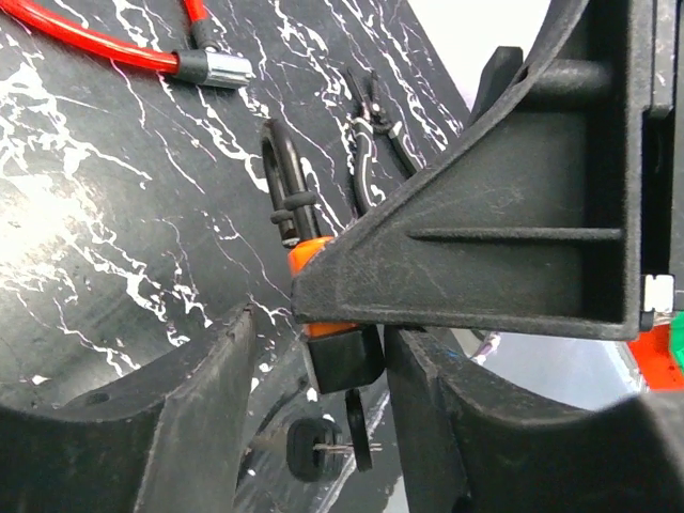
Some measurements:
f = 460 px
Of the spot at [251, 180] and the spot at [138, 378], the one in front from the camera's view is the spot at [138, 378].
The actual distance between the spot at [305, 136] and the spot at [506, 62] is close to 26.5 centimeters.
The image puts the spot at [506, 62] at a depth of 17.2 centimeters.
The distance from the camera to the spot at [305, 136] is 41.7 centimeters.
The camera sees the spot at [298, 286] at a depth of 12.3 centimeters.
